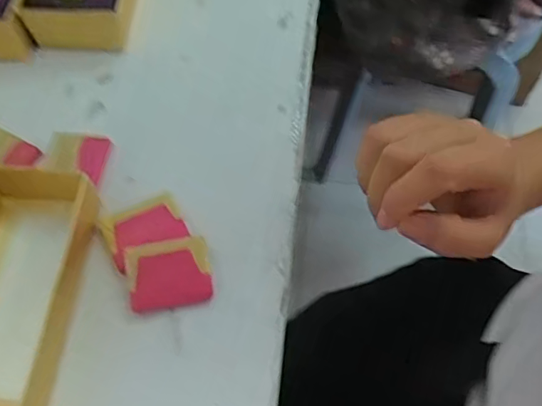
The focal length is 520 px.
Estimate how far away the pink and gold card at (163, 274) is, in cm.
25.8
